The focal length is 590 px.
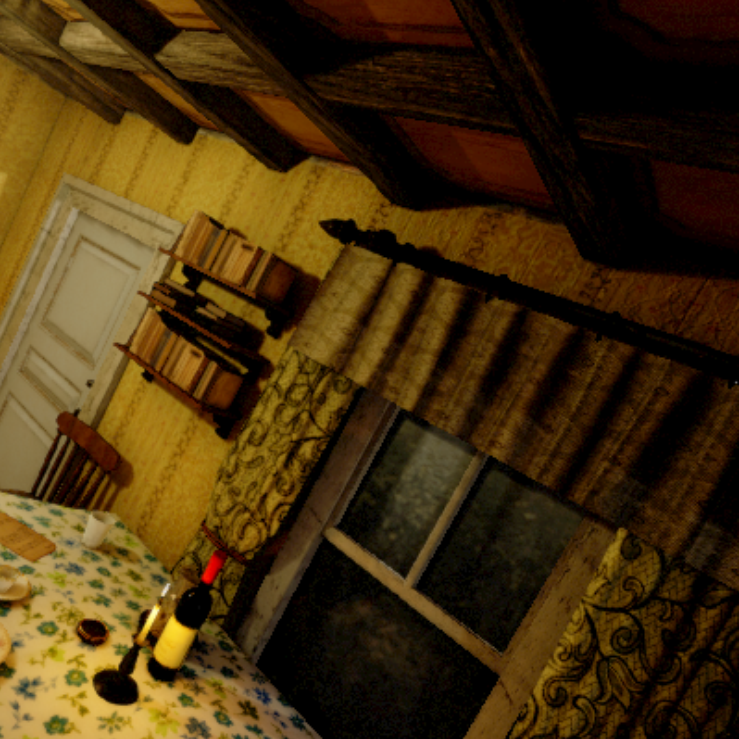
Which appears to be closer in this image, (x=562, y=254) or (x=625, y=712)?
(x=625, y=712)

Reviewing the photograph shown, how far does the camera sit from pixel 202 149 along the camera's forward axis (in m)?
3.40

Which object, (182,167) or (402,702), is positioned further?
(182,167)

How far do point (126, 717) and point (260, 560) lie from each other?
95 cm

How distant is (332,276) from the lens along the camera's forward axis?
2.44m

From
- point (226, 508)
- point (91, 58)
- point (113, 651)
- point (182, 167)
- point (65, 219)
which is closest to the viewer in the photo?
point (113, 651)

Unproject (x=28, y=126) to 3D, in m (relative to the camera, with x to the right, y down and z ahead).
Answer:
(-2.57, -1.83, 4.23)

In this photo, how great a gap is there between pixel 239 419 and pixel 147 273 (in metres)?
1.23

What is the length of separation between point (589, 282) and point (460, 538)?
1.01 meters

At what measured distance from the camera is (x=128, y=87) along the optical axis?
10.0 feet

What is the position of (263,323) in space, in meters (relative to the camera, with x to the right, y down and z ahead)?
(-0.52, -0.22, 2.86)

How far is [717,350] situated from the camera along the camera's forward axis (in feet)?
5.90

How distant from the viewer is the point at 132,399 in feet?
10.5

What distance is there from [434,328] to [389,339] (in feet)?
0.57

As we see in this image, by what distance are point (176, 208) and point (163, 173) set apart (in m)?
0.32

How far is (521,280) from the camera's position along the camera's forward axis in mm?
2300

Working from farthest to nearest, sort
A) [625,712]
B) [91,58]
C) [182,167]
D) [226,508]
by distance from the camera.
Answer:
1. [182,167]
2. [91,58]
3. [226,508]
4. [625,712]

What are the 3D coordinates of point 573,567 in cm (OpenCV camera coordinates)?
(63, 63, 197)

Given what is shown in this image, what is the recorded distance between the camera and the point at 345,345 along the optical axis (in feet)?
7.69

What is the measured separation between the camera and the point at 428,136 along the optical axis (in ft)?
7.00

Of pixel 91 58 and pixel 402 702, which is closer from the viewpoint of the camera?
pixel 402 702

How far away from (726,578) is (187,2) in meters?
2.32

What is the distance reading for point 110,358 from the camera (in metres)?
3.38
